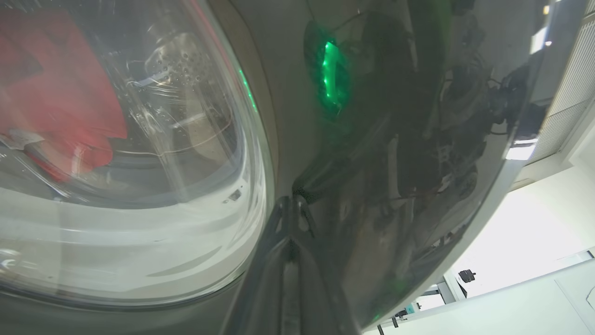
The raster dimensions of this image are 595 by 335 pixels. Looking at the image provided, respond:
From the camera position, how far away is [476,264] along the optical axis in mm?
1587

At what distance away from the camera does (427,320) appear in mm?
1064

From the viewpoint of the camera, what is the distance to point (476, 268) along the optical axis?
1.57m

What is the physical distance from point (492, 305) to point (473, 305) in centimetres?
7.4

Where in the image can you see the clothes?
[56,92]

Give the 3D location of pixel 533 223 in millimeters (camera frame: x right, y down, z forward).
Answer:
(1746, 451, 1570)

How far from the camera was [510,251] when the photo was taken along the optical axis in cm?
153.4

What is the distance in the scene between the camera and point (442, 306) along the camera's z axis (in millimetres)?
1058

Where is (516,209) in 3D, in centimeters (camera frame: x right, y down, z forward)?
(171.4, 37.2, 168.3)

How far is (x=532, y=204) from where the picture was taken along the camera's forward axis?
164.8 centimetres

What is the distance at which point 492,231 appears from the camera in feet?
5.48

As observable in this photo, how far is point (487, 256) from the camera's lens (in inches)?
62.30

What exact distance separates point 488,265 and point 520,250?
0.806 ft
